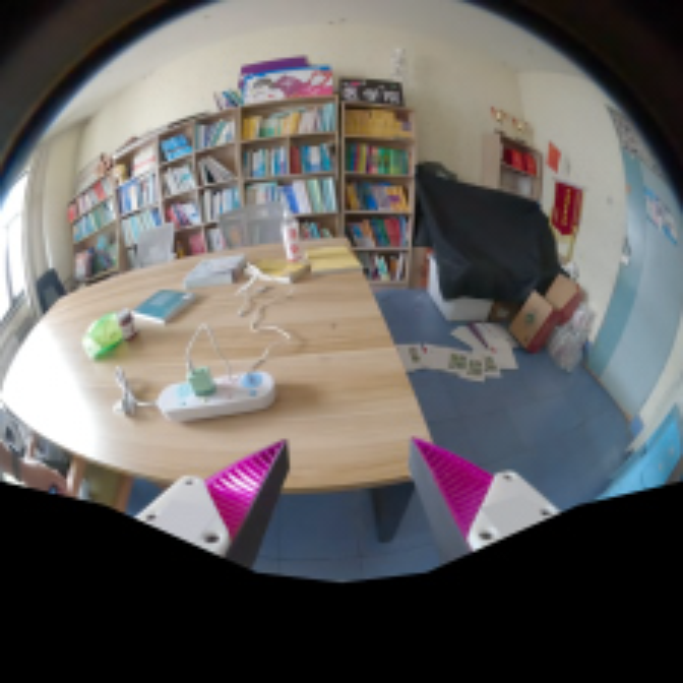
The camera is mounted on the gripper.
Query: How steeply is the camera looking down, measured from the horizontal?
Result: 37 deg
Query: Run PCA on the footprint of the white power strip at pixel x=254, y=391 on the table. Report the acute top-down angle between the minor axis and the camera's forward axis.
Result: 18 deg
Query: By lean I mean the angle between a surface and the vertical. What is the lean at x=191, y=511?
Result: 56 deg
